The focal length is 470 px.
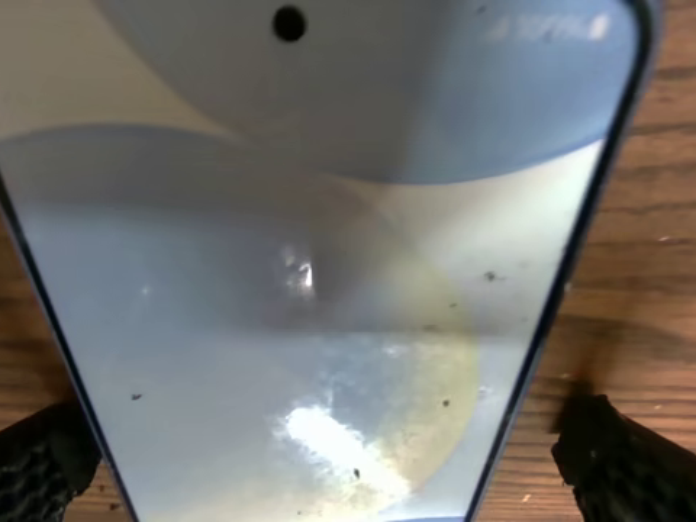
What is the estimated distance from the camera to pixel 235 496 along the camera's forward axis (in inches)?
4.02

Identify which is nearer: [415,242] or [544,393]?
[415,242]

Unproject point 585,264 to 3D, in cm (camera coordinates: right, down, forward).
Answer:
(3.7, 0.1, 7.8)

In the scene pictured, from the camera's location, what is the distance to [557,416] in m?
0.10

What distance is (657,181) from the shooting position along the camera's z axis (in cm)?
7.0

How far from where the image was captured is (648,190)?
0.07 m

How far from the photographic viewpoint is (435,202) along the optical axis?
0.07m

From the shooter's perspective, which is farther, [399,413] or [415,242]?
[399,413]

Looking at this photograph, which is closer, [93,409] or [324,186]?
[324,186]

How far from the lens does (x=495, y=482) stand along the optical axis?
0.11 meters

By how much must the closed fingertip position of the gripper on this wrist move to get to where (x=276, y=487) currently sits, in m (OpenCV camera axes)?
(-0.007, 0.016, 0.007)

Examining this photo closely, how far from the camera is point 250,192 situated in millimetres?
65

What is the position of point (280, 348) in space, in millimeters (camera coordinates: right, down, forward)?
(-12, 15, 81)

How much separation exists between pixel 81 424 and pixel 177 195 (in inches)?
2.23

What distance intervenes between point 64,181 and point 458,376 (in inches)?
2.84

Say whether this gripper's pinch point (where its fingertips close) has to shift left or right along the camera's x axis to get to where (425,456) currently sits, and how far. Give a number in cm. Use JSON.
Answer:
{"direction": "right", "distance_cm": 2.5}

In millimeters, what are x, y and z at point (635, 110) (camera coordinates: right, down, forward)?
(37, -19, 64)

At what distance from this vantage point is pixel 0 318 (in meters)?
0.08

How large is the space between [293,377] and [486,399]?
37mm

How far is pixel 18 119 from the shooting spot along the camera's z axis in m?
0.06

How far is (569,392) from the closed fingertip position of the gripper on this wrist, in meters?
0.05

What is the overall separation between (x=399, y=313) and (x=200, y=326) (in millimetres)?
33

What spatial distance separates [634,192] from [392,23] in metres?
0.04

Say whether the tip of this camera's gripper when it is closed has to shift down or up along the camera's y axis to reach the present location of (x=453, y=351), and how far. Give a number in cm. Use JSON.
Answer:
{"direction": "up", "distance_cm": 1.8}

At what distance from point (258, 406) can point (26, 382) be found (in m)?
0.04
